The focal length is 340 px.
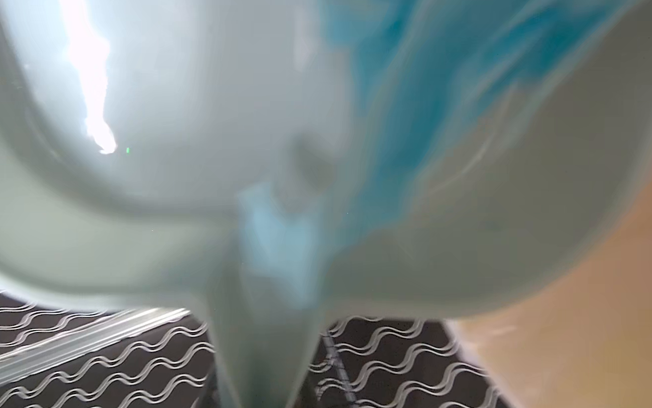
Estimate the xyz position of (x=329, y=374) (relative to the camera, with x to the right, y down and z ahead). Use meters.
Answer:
(0.000, 0.259, 0.566)

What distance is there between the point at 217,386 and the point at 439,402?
0.57 meters

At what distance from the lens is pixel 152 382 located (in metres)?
0.55

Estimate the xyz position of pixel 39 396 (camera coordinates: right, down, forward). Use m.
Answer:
(-0.512, 0.325, 0.524)

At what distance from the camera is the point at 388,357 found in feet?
1.93

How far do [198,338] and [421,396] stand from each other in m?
0.38

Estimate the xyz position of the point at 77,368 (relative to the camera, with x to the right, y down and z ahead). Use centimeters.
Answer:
(-46.1, 28.7, 55.4)

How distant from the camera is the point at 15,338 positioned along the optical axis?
1.710 feet

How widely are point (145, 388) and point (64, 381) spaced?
161mm

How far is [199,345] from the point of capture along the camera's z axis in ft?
1.93

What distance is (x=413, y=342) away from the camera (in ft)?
1.98

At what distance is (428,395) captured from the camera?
22.05 inches

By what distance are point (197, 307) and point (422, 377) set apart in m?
0.59

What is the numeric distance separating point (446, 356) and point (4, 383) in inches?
31.11

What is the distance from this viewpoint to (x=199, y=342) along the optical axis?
23.24 inches

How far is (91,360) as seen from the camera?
56.3cm

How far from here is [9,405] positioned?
0.51 meters
